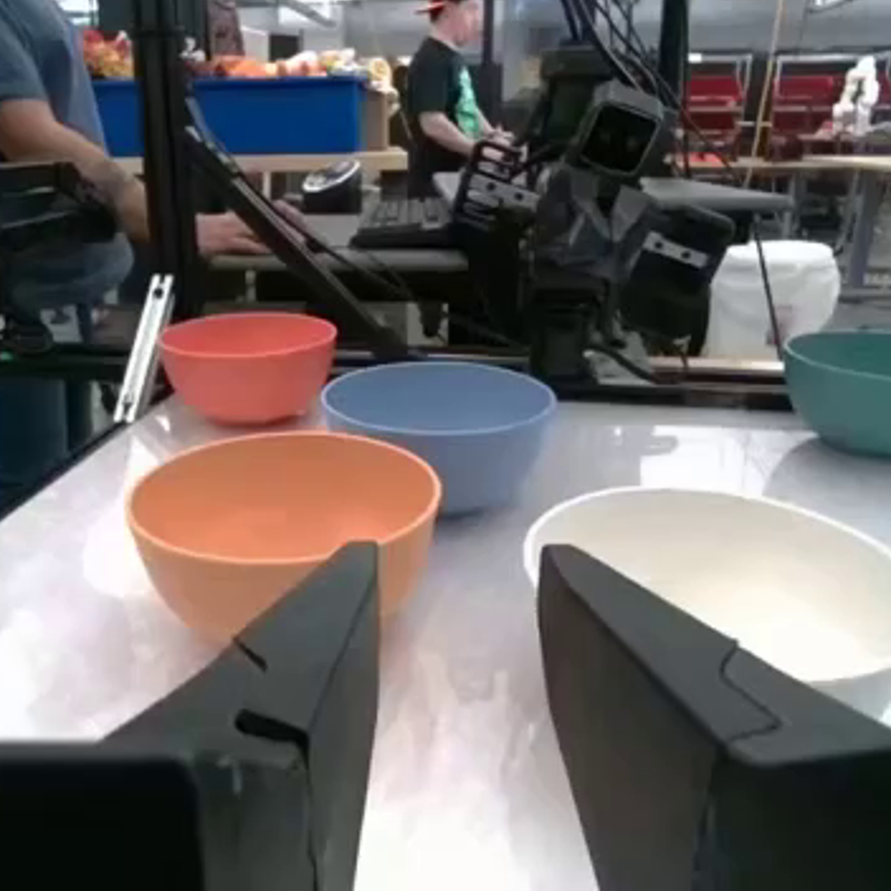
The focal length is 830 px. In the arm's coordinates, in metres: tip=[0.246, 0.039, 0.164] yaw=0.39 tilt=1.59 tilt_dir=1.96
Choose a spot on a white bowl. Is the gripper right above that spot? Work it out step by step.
White bowl: pixel (791, 583)
Going straight down, the gripper lands: below the image
Gap right in the image ≈ 0.168 m
Gap up in the image ≈ 0.228 m
Image right, in the arm's axes = (cos(yaw), sin(yaw)) = (cos(0.39), sin(0.39)) = (0.925, 0.380)
Image up, in the arm's axes = (-sin(yaw), cos(yaw)) = (-0.380, 0.925)
Move = gap right × image right + gap up × image up = 0.168 × (0.925, 0.380) + 0.228 × (-0.380, 0.925) = (0.069, 0.275) m
New position = tip + move = (0.246, 0.039) + (0.069, 0.275) = (0.315, 0.314) m
Distance to move = √(0.069² + 0.275²) = 0.284 m
Lined up (within 0.02 m)? 0.284 ≥ 0.02, so no
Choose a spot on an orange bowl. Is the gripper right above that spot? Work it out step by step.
Orange bowl: pixel (256, 502)
Going straight down, the gripper lands: below the image
Gap right in the image ≈ -0.085 m
Gap up in the image ≈ 0.342 m
Image right, in the arm's axes = (cos(yaw), sin(yaw)) = (cos(0.39), sin(0.39)) = (0.925, 0.380)
Image up, in the arm's axes = (-sin(yaw), cos(yaw)) = (-0.380, 0.925)
Move = gap right × image right + gap up × image up = -0.085 × (0.925, 0.380) + 0.342 × (-0.380, 0.925) = (-0.209, 0.284) m
New position = tip + move = (0.246, 0.039) + (-0.209, 0.284) = (0.037, 0.323) m
Distance to move = √((-0.209)² + 0.284²) = 0.353 m
Lined up (within 0.02 m)? 0.353 ≥ 0.02, so no
